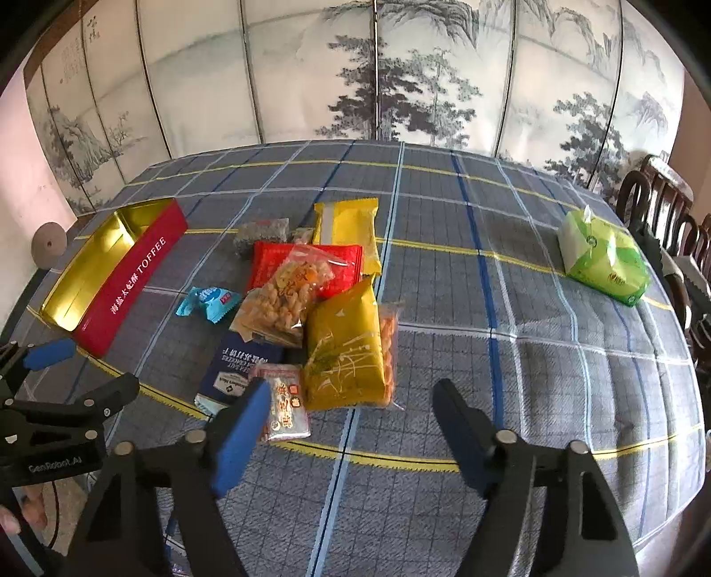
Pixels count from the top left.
Estimate how far from the lens point <243, 92> is. -> 30.6 inches
What's the distance between point <211, 401> and point <554, 364>? -> 10.9 inches
Compare point <430, 359> with point <522, 169>: which one is closer to the camera? -> point <430, 359>
Say the depth of point <554, 364>. -> 7.3 inches
Along the viewing direction, how far away is point <386, 242>? -> 11.4 inches
How far off is point <211, 401> from whoever took this picture? -> 6.6 inches
Say the depth of point <442, 438>. -> 6.5 inches
